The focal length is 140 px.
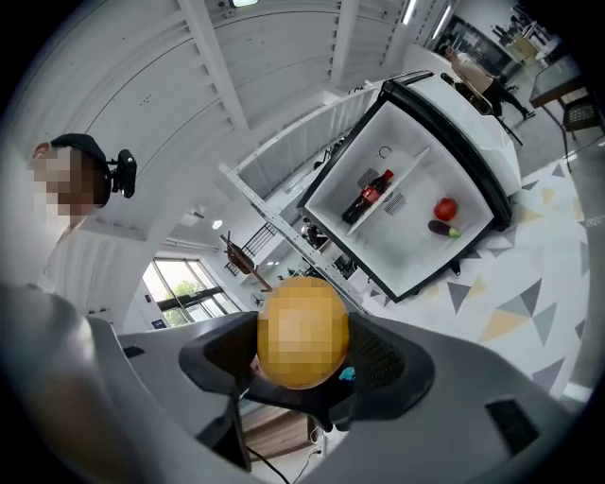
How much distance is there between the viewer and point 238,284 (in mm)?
6091

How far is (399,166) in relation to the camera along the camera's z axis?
1.408ft

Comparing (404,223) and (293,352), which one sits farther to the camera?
(404,223)

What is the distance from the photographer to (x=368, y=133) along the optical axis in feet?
1.024

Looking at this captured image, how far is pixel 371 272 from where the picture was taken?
406 mm

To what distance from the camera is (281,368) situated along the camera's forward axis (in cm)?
6.6

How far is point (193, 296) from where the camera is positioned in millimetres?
3782

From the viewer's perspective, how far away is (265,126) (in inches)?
59.79

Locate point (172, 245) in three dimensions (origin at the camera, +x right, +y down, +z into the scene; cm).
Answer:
(-455.4, 11.3, 397.3)

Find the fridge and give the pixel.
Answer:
(473, 152)

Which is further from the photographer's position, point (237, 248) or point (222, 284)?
point (222, 284)

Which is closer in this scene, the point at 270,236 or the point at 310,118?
the point at 310,118

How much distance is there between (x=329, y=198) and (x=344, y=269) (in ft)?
7.311

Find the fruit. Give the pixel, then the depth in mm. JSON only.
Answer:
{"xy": [303, 331], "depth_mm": 74}

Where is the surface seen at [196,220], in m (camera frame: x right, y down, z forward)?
(-3.777, -0.754, 4.345)

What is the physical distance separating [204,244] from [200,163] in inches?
204.72

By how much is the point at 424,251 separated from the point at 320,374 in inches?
21.89

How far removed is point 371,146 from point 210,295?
5.969 metres

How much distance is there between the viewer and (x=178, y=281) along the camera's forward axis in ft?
12.151
